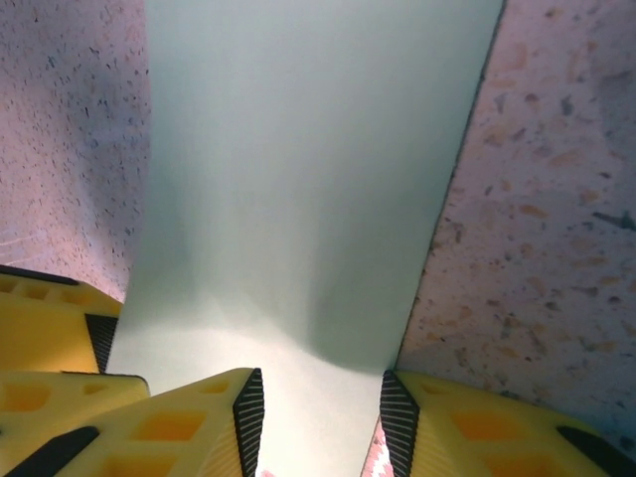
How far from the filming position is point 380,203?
3.10 inches

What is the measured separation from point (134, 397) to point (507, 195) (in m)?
0.104

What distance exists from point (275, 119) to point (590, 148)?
62mm

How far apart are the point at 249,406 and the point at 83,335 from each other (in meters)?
0.085

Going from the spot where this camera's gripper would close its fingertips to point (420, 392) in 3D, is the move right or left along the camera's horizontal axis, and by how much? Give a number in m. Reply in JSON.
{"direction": "right", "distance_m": 0.018}

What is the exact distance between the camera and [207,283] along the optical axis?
0.128 metres

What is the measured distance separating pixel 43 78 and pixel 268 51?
0.138m

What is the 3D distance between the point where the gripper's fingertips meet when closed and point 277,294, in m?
0.028

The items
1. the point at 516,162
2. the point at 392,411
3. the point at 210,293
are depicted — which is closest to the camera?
the point at 516,162

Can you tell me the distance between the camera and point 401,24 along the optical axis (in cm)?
6.5

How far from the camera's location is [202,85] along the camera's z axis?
0.102 metres

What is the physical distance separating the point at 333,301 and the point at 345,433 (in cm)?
4.2

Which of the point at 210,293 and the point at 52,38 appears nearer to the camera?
the point at 210,293

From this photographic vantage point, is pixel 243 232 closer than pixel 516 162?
No

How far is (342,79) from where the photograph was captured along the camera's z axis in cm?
7.6

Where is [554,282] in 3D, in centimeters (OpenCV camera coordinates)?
(3.8, 0.7, 6.3)

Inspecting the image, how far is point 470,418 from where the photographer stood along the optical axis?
68 mm

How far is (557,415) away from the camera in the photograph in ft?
0.213

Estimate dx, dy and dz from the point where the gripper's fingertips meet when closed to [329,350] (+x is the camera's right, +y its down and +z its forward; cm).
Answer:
(0.1, -0.6, 0.9)

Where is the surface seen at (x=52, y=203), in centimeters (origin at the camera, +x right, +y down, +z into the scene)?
(-14.5, -2.1, 20.9)

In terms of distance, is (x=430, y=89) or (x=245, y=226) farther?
(x=245, y=226)

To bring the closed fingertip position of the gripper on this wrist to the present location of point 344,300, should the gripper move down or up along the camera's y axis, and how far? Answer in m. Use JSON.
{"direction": "up", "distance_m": 0.021}

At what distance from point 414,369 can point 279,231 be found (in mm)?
46

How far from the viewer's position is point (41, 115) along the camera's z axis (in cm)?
18.1

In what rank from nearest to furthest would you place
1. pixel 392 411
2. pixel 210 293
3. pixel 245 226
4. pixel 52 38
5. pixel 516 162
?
pixel 516 162 → pixel 392 411 → pixel 245 226 → pixel 210 293 → pixel 52 38

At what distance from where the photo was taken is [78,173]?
173 millimetres

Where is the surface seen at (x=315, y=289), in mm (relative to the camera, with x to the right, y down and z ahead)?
(-1, 12, 98)
